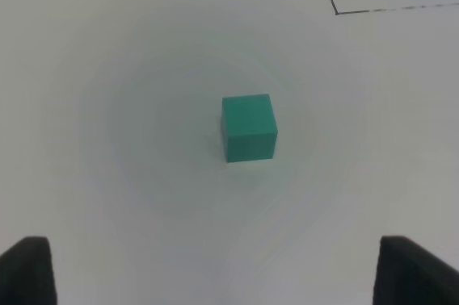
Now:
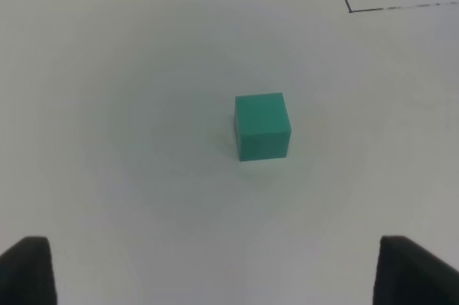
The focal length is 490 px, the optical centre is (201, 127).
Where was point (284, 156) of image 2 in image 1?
[271, 157]
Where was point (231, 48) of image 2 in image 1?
[219, 50]
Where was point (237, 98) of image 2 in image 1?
[224, 99]
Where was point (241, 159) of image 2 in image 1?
[228, 160]
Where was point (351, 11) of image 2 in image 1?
[337, 13]
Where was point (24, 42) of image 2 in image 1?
[10, 42]
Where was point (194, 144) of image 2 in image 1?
[181, 146]
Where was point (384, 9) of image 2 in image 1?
[370, 11]
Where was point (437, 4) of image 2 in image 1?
[422, 6]
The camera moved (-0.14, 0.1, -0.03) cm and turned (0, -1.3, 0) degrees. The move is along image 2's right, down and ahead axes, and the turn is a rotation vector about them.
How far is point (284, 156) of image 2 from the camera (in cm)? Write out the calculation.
In image 1: (271, 157)
Lens distortion: small
With the camera's turn undone = (271, 157) rotated by (0, 1.3, 0) degrees = (282, 157)
Parallax in x = 282 − 284 = -2 px, too small to triangulate
Depth ≈ 42.2 cm
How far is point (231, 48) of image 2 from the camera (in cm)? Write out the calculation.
In image 1: (219, 50)
Lens distortion: small
With the camera's turn undone = (219, 50) rotated by (0, 1.3, 0) degrees = (230, 50)
Parallax in y = 50 − 48 = 2 px, too small to triangulate
Depth ≈ 50.1 cm
